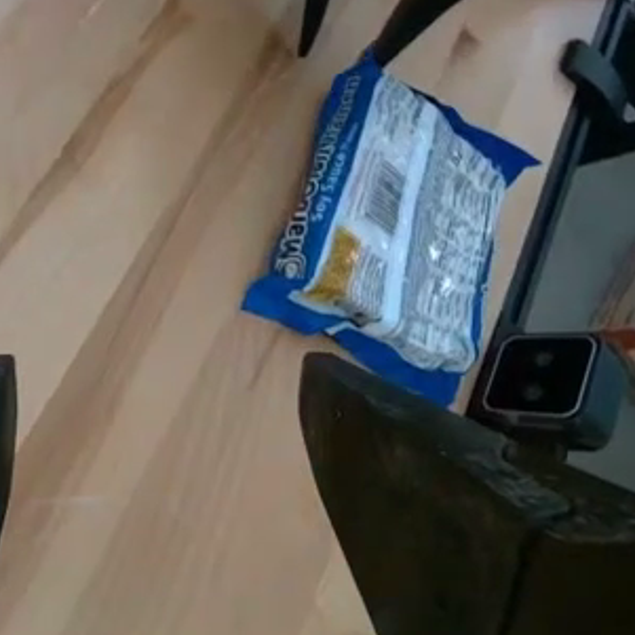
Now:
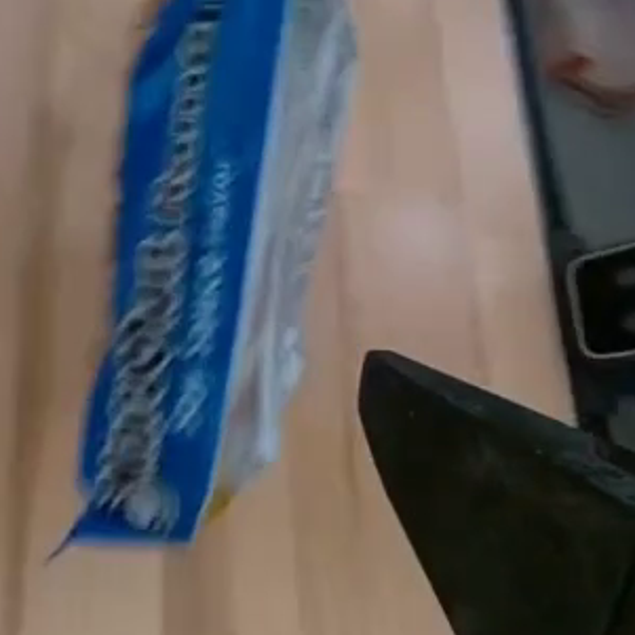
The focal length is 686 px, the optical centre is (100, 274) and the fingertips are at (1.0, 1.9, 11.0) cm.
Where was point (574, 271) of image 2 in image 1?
[504, 346]
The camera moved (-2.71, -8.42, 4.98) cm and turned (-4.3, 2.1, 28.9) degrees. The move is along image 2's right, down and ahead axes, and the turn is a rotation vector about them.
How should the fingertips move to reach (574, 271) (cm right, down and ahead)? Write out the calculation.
Match in image 1: (504, 346)
Lens distortion: small
Without the rotation = (504, 346) rotated by (4.3, -2.1, -28.9) degrees = (446, 101)
Shift in y = 101 − 271 = -170 px
Pixels from centre = 101 − 274 = -173 px
Depth = (focal length × move down − pixels from centre × move ahead) / shift = (686 × (-8.42) − (-173) × 4.98) / (-170) = (-5776.12 − (-861.54)) / (-170) = -4914.58 / (-170) = 28.9 cm
Right of the camera ≈ 20.2 cm
Down from the camera ≈ -0.1 cm
Offset = (right, down, depth) − fingertips = (20.2, -0.1, 28.9) − (1.0, 1.9, 11.0) = (19.2, -2.0, 17.9) cm
Between the fingers? no
